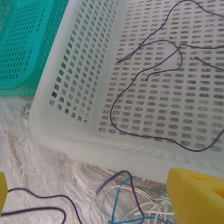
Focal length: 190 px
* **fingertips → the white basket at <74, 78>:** 187 mm.
